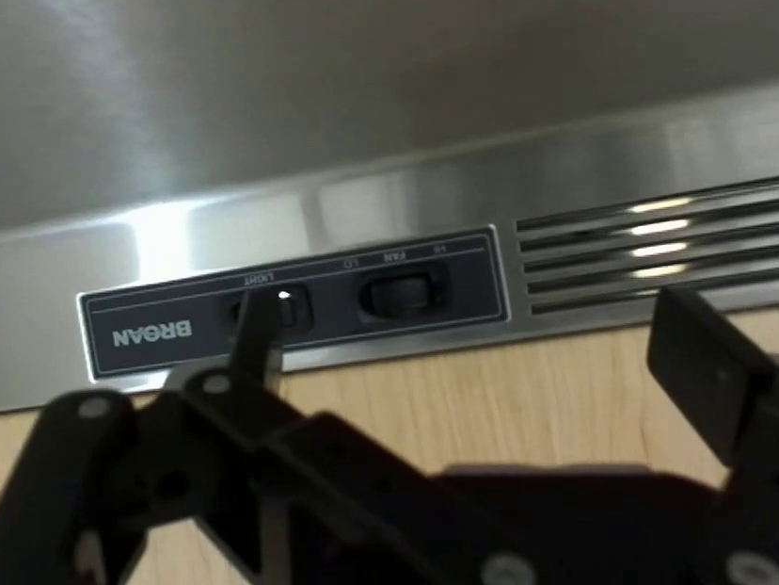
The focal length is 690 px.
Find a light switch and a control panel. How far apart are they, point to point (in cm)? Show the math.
Light switch: pixel (296, 308), depth ~ 22.9 cm
Control panel: pixel (338, 308), depth ~ 22.6 cm
Gap across the image ~ 1.4 cm
Depth gap = 22.9 - 22.6 = 0.3 cm
Distance = sqrt(gap across the image**2 + depth gap**2) = sqrt(1.4**2 + 0.3**2) = 1.4 cm
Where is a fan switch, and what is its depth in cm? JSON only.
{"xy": [402, 294], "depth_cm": 21.7}
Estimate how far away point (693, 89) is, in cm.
19.9
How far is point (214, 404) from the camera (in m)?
0.11
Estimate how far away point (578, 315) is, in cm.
21.3
